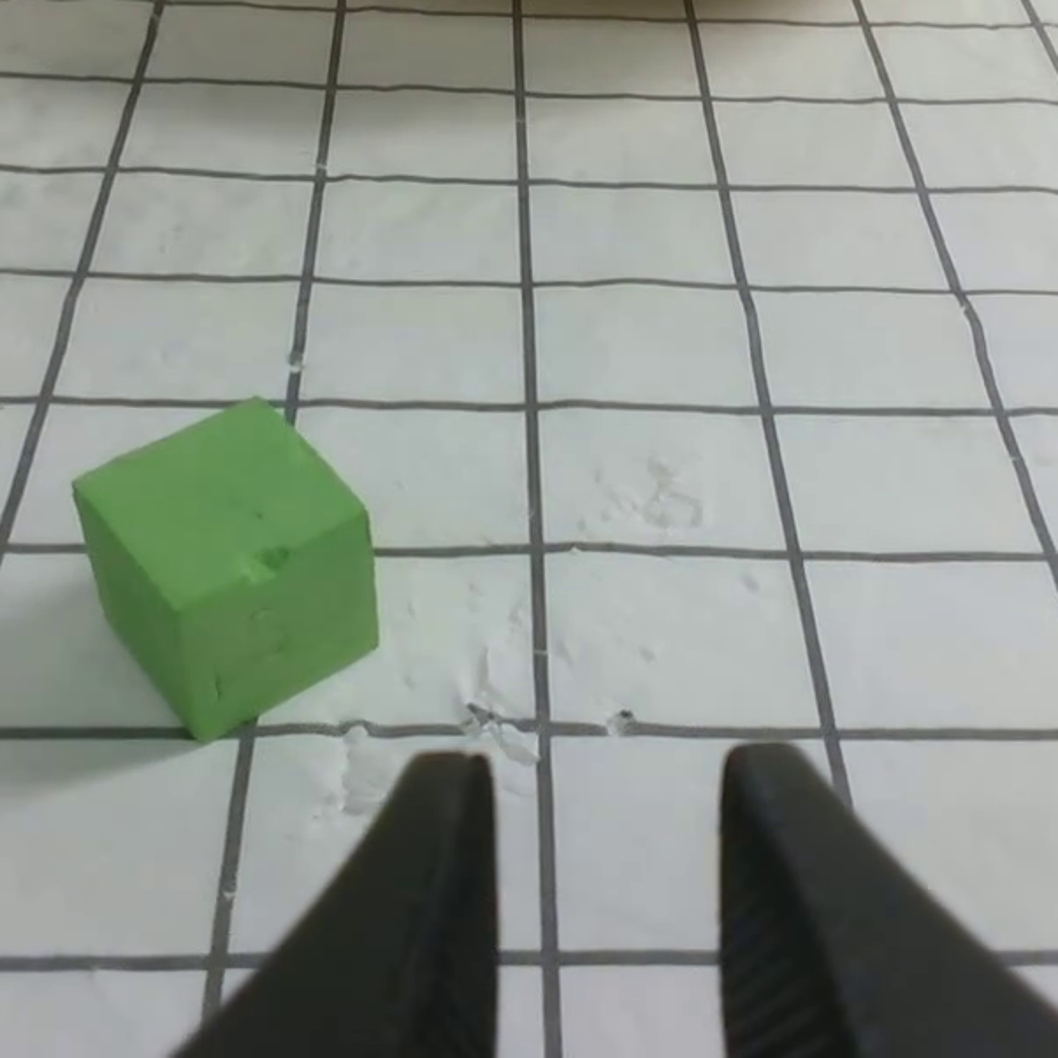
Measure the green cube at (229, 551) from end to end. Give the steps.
True size ≈ 4.7 cm
Edge pixels: (163, 437), (307, 687)
Size in pixels = √((307 - 163)² + (687 - 437)²) = 289 px
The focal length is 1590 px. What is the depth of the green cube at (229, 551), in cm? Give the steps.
Depth = focal length × true size / size in pixels = 1590 × 4.7 / 289 = 25.9 cm
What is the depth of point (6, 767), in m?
0.25
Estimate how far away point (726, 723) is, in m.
0.26
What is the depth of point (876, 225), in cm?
36.4
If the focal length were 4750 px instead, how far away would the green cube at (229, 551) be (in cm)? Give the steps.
Depth = focal length × true size / size in pixels = 4750 × 4.7 / 289 = 77.2 cm
